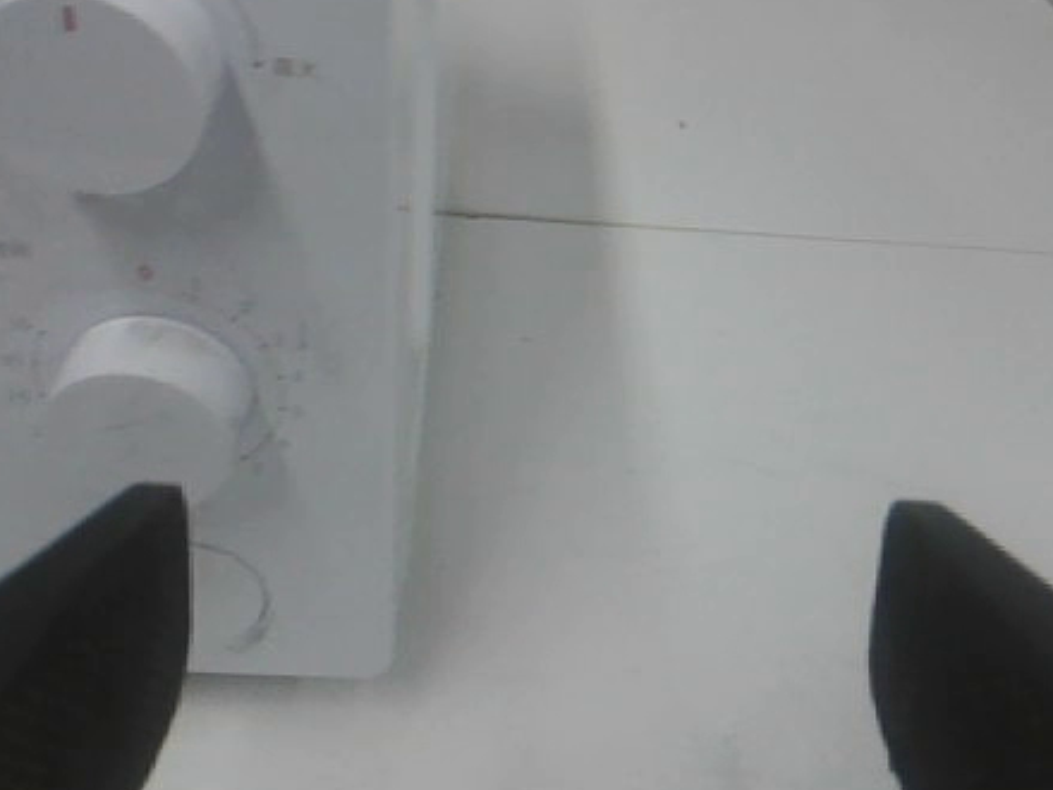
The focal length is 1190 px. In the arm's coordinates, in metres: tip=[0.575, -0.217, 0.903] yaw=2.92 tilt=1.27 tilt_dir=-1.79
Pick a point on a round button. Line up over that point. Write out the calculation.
Round button: pixel (240, 602)
Going straight down, the gripper lands: below the picture
Offset right in the picture ≈ -0.064 m
Offset up in the picture ≈ 0.095 m
Picture right, in the arm's axes = (cos(yaw), sin(yaw)) = (cos(2.92), sin(2.92)) = (-0.976, 0.220)
Picture up, in the arm's axes = (-sin(yaw), cos(yaw)) = (-0.220, -0.976)
Move = offset right × picture right + offset up × picture up = -0.064 × (-0.976, 0.220) + 0.095 × (-0.220, -0.976) = (0.042, -0.107) m
Target = tip + move = (0.575, -0.217) + (0.042, -0.107) = (0.617, -0.324) m
Length of the move = √(0.042² + (-0.107)²) = 0.115 m
Lined up before the move (within 0.02 m)? 0.115 ≥ 0.02, so no
